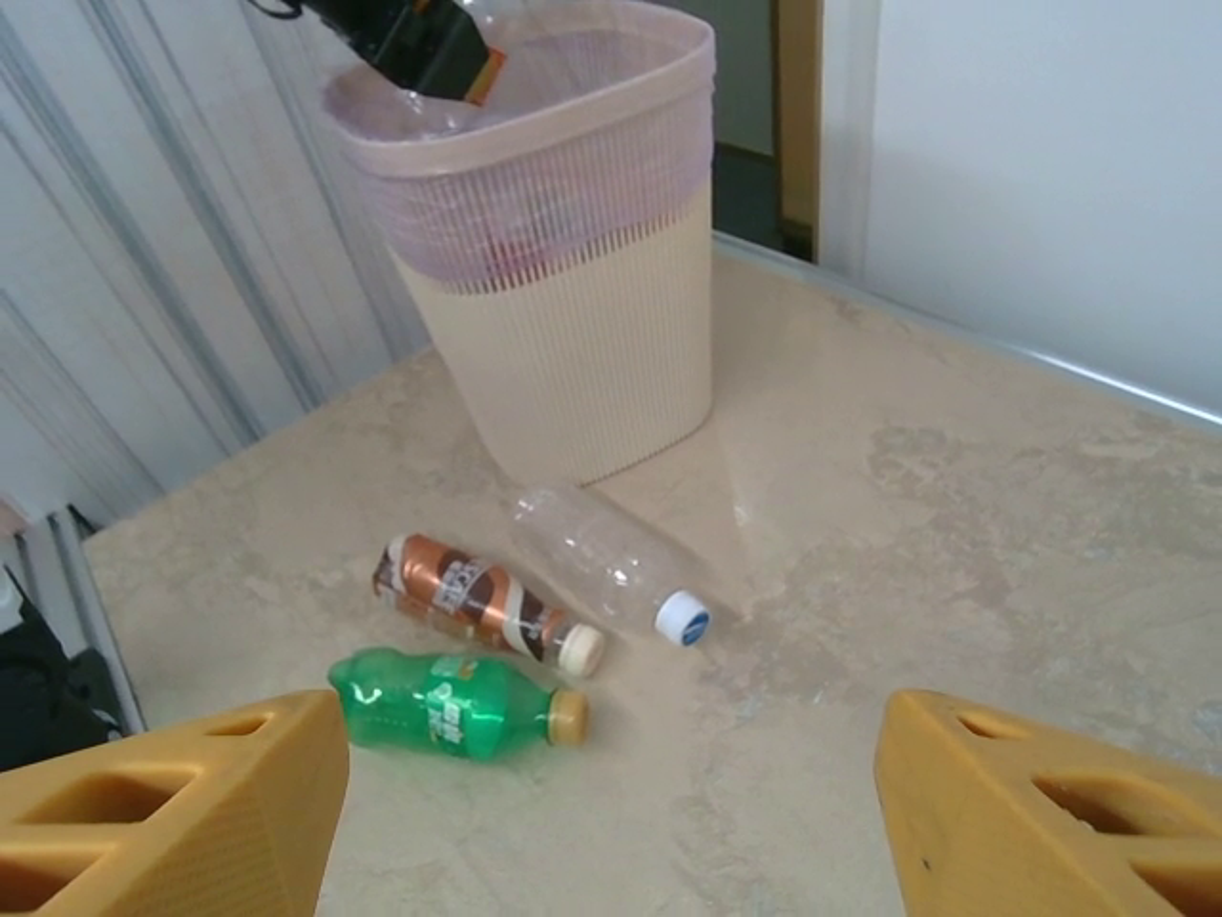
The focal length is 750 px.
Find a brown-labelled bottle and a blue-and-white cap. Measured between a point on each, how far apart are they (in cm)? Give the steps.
Brown-labelled bottle: at (478, 597), depth: about 49.2 cm
Blue-and-white cap: at (682, 618), depth: about 46.2 cm
Gap across the image: about 13.1 cm
Depth gap = 49.2 - 46.2 = 3.0 cm
Distance = sqrt(gap across the image^2 + depth gap^2) = sqrt(13.1^2 + 3.0^2) = 13.4 cm
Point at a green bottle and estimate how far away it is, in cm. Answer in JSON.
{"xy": [449, 702], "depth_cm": 43.0}
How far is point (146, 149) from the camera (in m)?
0.65
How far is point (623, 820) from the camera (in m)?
0.42
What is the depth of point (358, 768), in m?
0.47
